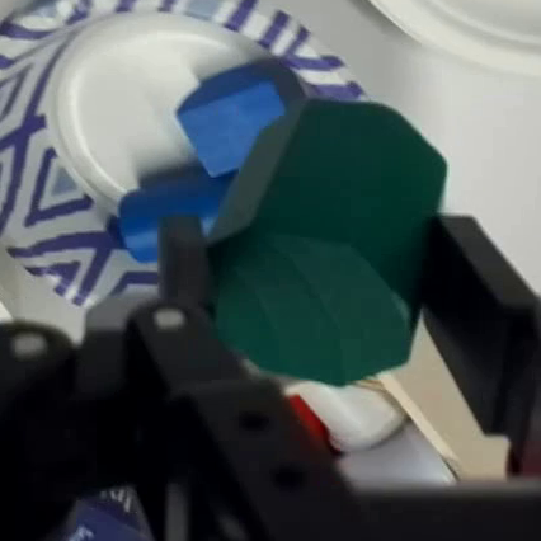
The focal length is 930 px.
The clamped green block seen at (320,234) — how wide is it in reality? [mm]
36
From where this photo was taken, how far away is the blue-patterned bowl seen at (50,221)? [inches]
14.5
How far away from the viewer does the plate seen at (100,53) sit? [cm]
34.1
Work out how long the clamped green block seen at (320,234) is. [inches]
2.1
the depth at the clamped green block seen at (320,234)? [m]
0.155
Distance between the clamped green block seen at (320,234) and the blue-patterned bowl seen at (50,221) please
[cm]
22.5
